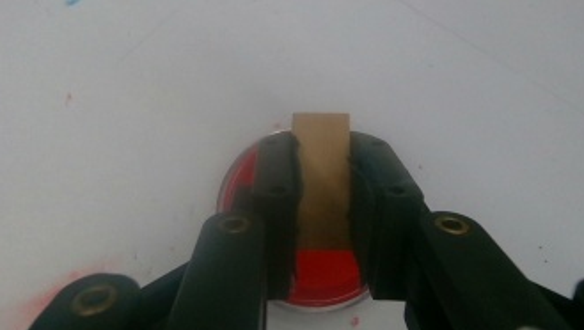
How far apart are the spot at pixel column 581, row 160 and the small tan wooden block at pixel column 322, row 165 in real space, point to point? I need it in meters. 0.178 metres
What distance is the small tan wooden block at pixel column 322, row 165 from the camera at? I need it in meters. 0.102 metres
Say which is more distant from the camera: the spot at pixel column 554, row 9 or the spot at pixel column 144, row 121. the spot at pixel column 554, row 9
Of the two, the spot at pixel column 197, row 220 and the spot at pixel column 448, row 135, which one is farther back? the spot at pixel column 448, row 135
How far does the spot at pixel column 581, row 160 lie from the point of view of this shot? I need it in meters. 0.204 metres
